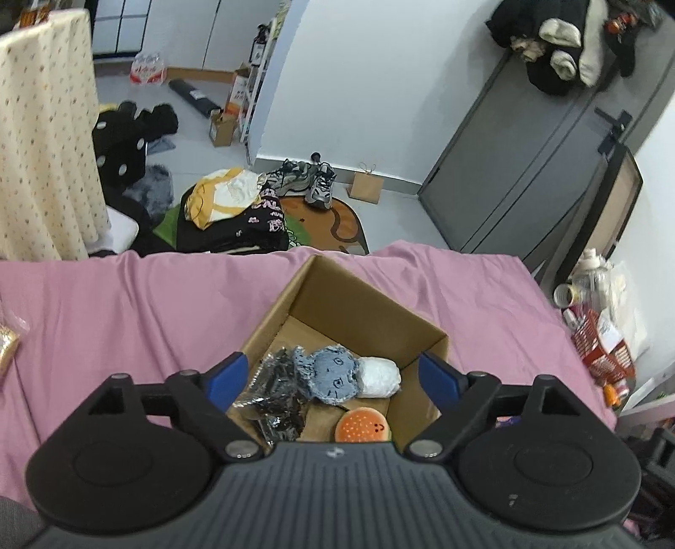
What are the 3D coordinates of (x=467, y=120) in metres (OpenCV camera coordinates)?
(0.646, -0.783, 1.279)

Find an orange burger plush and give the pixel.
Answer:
[363,427]

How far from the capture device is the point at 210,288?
31.9 centimetres

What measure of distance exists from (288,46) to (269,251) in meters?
0.738

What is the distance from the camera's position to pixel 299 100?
104.8 centimetres

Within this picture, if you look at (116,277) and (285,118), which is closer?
(116,277)

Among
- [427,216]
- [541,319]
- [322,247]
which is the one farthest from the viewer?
[427,216]

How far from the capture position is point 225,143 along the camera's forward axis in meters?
1.259

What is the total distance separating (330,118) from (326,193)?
0.316 m

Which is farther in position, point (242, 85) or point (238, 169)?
point (242, 85)

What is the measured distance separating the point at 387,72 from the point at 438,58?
23.7 centimetres

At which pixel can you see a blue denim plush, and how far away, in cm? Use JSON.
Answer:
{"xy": [333, 374], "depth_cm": 28.0}

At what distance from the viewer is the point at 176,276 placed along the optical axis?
1.020 ft

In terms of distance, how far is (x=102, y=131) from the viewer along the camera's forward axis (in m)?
0.735

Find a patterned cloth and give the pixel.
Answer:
[47,148]

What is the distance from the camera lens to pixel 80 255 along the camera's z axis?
17.40 inches

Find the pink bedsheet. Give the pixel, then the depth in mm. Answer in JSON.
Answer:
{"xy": [127, 304], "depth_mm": 270}

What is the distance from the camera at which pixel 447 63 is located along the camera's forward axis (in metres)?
1.020

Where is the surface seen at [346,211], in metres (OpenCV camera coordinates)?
(0.052, -0.291, 1.279)

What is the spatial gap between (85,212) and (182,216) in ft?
1.363

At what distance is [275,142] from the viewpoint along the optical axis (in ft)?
3.868

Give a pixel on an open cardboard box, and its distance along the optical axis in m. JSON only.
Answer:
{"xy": [363, 308], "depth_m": 0.297}

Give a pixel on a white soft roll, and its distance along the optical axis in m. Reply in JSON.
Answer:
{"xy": [378, 376], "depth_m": 0.290}
